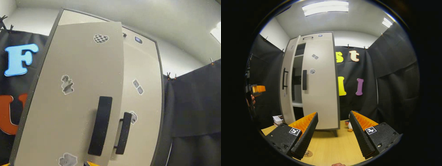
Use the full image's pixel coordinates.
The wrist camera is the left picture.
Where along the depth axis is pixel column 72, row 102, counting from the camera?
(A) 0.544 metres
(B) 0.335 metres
(B)
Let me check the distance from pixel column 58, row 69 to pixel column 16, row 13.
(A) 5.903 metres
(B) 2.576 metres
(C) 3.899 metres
(B)
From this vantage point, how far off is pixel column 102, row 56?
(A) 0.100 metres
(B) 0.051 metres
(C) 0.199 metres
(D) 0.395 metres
(D)
